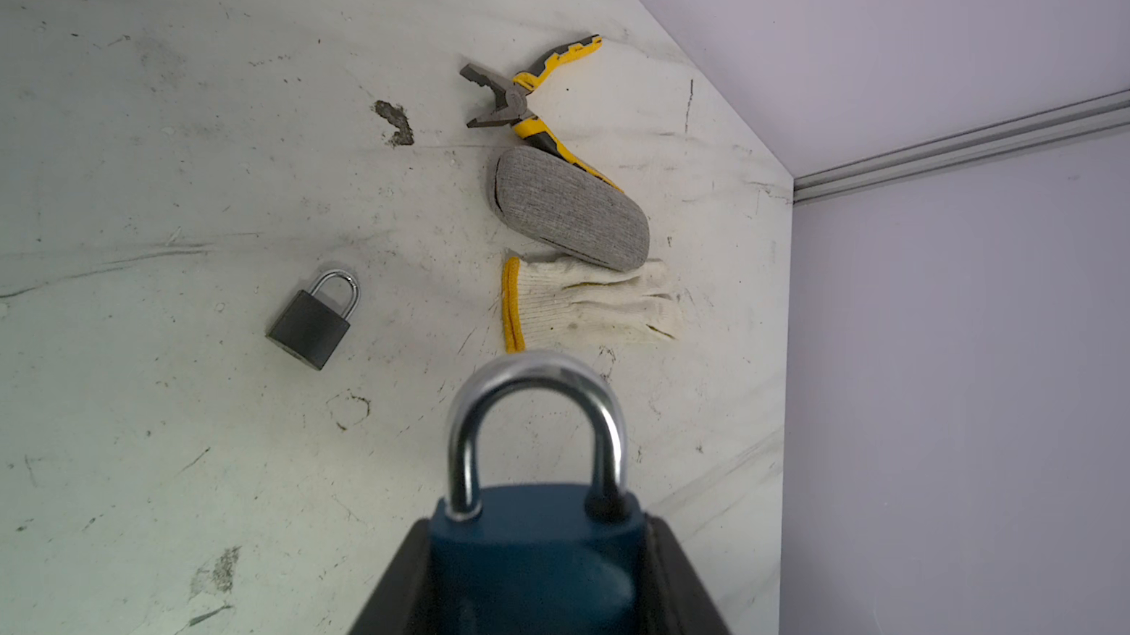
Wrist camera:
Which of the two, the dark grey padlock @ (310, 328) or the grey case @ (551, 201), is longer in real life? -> the grey case
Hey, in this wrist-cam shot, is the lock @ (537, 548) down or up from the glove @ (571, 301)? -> down
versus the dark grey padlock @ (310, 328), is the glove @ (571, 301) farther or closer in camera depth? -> farther
